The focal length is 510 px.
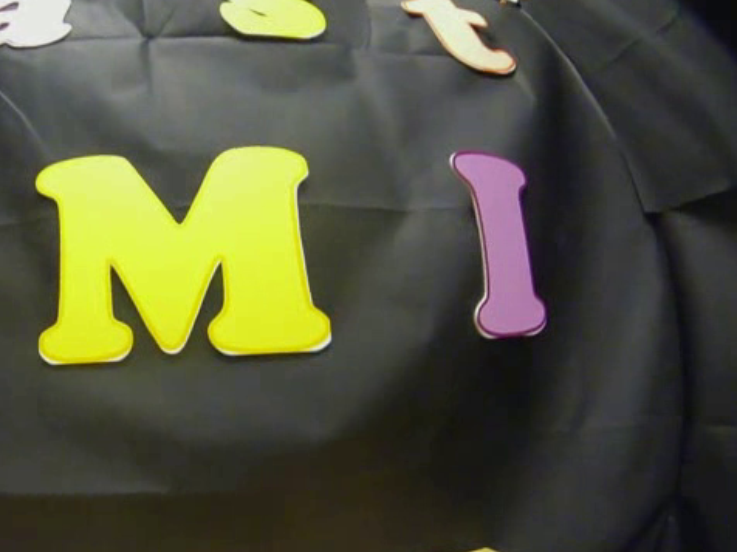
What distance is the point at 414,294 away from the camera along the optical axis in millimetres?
643

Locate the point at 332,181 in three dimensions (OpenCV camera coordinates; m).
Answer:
(-0.040, -0.144, 0.671)

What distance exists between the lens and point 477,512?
621 millimetres

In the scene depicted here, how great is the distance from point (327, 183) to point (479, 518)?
0.549 meters

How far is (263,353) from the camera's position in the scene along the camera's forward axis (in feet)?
1.792

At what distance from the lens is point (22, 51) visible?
0.577 metres

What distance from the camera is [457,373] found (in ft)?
2.098

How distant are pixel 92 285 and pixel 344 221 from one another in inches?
12.97

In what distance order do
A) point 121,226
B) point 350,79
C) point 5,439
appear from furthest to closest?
point 350,79 > point 121,226 > point 5,439

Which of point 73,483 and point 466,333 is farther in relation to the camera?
point 466,333

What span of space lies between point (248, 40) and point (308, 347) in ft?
1.907

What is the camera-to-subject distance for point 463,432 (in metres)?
0.628

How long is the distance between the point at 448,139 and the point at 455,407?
0.466 m

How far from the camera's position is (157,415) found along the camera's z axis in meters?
0.462

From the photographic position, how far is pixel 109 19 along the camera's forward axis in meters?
0.667

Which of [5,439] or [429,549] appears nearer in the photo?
[5,439]

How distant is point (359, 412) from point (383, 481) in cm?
10.4

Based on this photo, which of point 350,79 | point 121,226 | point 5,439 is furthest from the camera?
point 350,79

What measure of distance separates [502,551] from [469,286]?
16.39 inches

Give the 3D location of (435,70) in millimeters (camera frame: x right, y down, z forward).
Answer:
(181, -449, 898)

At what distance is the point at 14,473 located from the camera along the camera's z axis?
1.194ft

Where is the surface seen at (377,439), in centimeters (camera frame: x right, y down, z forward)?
(1.9, 21.4, 56.7)

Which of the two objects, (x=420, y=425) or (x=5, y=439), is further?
(x=420, y=425)
